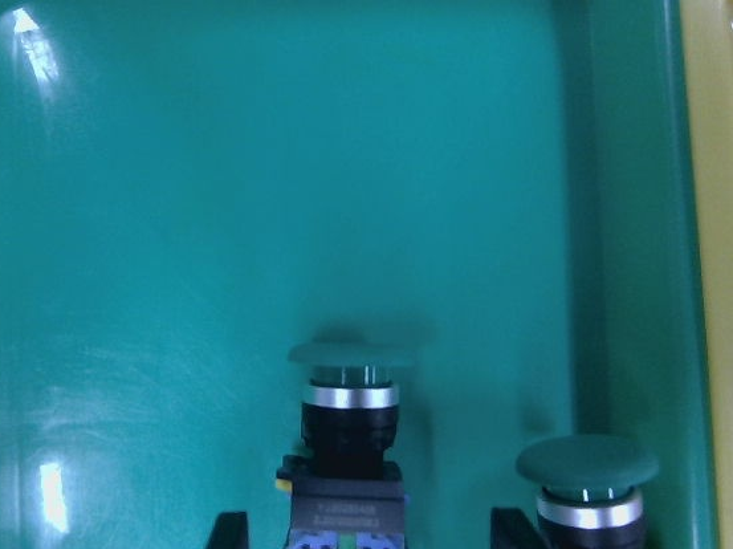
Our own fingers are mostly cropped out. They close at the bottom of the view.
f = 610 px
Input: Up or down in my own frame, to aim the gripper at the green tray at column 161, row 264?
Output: up
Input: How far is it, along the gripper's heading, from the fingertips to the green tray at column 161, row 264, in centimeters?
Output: 5.5 cm
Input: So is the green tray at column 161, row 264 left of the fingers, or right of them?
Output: left
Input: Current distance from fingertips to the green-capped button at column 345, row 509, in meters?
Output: 0.016 m
